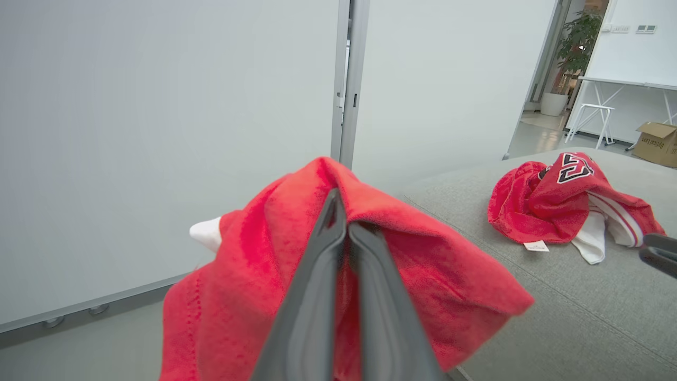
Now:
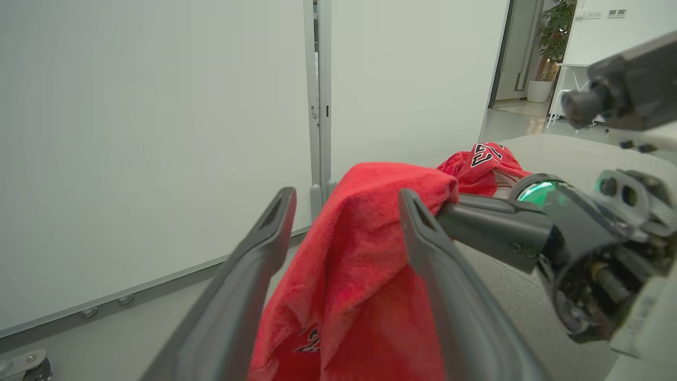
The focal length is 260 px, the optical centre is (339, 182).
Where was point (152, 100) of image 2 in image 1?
[143, 65]
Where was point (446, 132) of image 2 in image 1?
[477, 137]
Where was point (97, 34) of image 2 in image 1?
out of view
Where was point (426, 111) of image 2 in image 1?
[460, 112]
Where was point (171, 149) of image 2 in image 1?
[163, 130]
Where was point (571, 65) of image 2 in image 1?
[594, 79]
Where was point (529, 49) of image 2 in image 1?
[547, 60]
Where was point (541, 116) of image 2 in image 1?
[554, 129]
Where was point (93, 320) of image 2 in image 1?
[58, 332]
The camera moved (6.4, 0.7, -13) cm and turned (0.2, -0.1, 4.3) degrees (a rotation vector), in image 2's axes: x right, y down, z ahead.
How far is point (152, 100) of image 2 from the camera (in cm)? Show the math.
Match in image 1: (143, 65)
Lens distortion: too large to triangulate
Depth by eye ≈ 56.5 cm
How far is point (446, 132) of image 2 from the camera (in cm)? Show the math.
Match in image 1: (477, 137)
Lens distortion: small
Corrected for the turn = (477, 137) rotated by (-0.2, 0.1, -4.3) degrees = (474, 128)
Parallax in x = 474 - 446 = 28 px
Pixels from centre = 474 - 339 = 135 px
Depth = (focal length · move right - pixels from centre · move ahead) / parallax = (260 · 6.4 - 135 · (-13)) / 28 = (1664 - (-1755)) / 28 = 3419 / 28 = 122.1 cm
